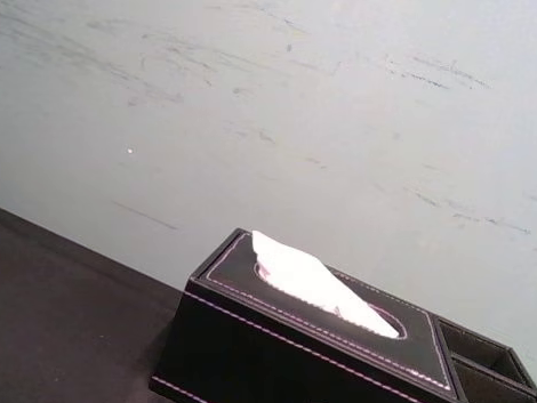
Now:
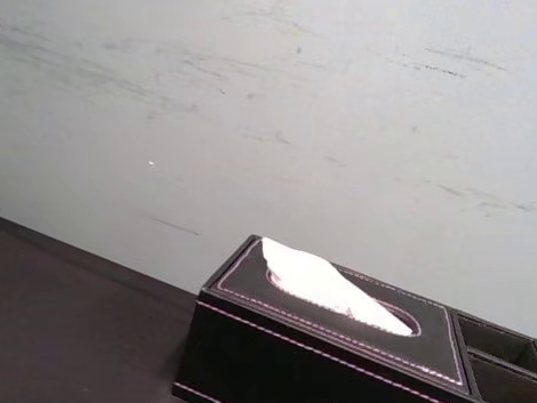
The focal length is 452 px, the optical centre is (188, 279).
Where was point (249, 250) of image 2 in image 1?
[237, 242]
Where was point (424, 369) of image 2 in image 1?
[413, 372]
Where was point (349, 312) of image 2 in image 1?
[337, 311]
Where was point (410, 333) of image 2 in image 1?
[397, 336]
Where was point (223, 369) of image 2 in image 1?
[206, 364]
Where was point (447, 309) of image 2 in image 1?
[429, 315]
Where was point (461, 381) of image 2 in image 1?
[448, 386]
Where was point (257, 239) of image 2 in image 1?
[243, 232]
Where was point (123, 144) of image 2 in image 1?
[102, 129]
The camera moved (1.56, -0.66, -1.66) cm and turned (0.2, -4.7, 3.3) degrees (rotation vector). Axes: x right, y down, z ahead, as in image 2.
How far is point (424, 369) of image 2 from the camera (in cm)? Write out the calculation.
Same point in image 1: (413, 372)
Lens distortion: small
Without the rotation = (413, 372) rotated by (-0.2, 4.7, -3.3) degrees = (467, 363)
Disparity in x = 467 − 424 = 43 px
Pixels from centre = 467 − 188 = 279 px
Depth = (focal length × move right − pixels from centre × move ahead) ÷ disparity = (452 × 1.56 − 279 × (-1.66)) ÷ 43 = (705.12 − (-463.14)) ÷ 43 = 1168.26 ÷ 43 = 27.2 cm
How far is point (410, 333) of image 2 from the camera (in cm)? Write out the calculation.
Same point in image 1: (397, 336)
Lens distortion: small
Without the rotation = (397, 336) rotated by (-0.2, 4.7, -3.3) degrees = (447, 326)
Disparity in x = 447 − 410 = 37 px
Pixels from centre = 447 − 188 = 259 px
Depth = (focal length × move right − pixels from centre × move ahead) ÷ disparity = (452 × 1.56 − 259 × (-1.66)) ÷ 37 = (705.12 − (-429.94)) ÷ 37 = 1135.06 ÷ 37 = 30.7 cm
